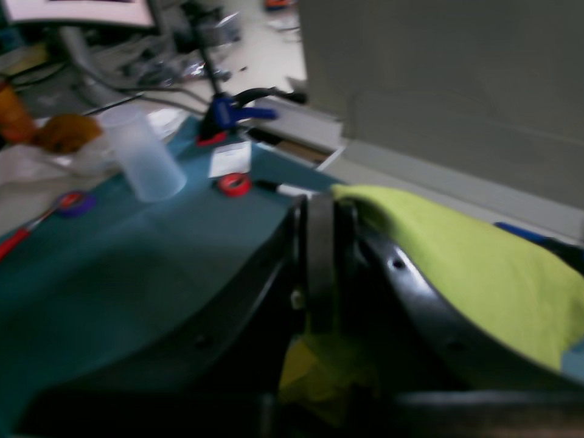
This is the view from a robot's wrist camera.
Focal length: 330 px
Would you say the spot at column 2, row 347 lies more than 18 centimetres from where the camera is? yes
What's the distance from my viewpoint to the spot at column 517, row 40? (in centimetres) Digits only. 36.8
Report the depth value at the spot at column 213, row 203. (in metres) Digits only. 0.511
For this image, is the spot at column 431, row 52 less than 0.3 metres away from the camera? no
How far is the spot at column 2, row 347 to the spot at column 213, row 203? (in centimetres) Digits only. 28.4
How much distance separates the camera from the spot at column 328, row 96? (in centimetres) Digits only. 60.2
